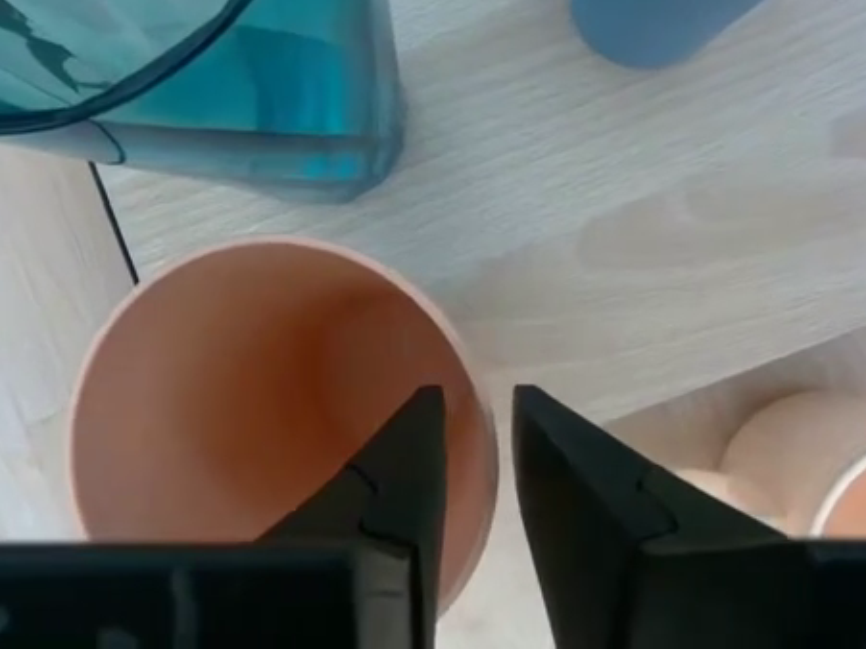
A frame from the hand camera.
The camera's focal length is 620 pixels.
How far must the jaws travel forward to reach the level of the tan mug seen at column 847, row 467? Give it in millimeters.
52 mm.
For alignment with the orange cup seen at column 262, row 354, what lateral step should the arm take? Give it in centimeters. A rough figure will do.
Left 5 cm.
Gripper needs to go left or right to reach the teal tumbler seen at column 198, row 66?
Left.
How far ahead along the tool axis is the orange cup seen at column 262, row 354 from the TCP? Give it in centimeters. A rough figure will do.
5 cm.
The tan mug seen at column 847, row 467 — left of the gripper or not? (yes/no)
No.
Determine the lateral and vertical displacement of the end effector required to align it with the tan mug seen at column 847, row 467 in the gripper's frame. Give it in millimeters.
Right 109 mm / down 45 mm.
